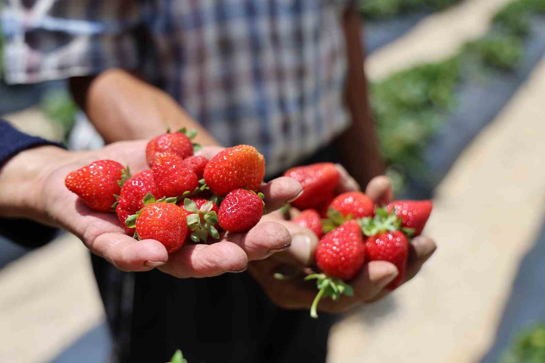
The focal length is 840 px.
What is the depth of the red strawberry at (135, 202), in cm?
56.1
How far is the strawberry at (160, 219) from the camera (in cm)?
53.2
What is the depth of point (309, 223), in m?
0.63
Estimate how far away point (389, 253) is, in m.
0.60
